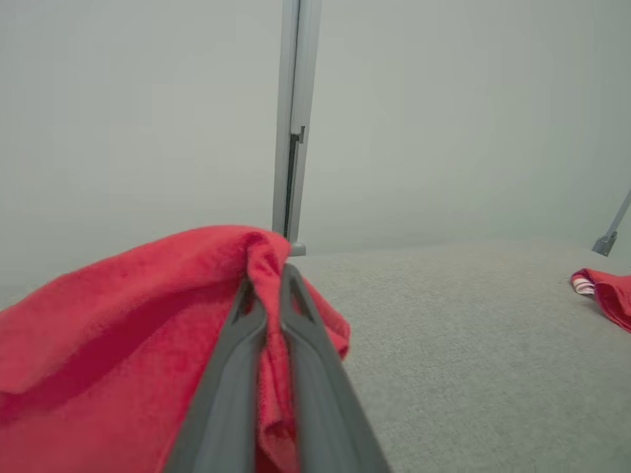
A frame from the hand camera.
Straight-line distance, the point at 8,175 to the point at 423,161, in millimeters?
Looks like 863mm.
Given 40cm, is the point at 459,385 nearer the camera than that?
Yes.
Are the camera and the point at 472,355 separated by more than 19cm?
Yes.
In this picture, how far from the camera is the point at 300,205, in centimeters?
It's about 74.9cm away.
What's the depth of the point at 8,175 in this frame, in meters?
The camera is 0.534m from the point at 8,175.
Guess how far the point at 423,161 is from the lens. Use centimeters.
Maybe 79.1cm.
